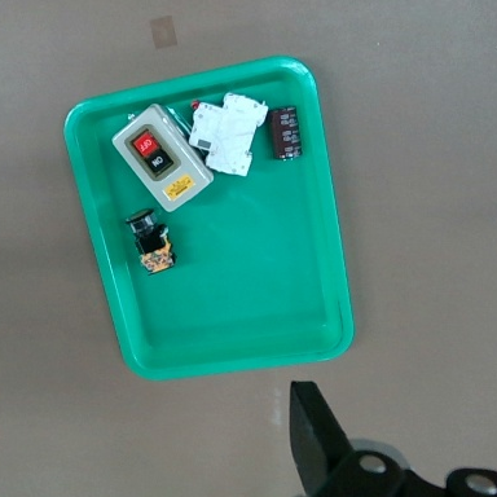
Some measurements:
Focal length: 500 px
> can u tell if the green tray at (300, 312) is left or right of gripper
Right, judging by the image.
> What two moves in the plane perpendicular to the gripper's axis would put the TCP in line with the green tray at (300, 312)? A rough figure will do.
It's 15 centimetres right and 10 centimetres down in the gripper's frame.
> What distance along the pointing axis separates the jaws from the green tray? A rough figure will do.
About 40 centimetres along the axis.
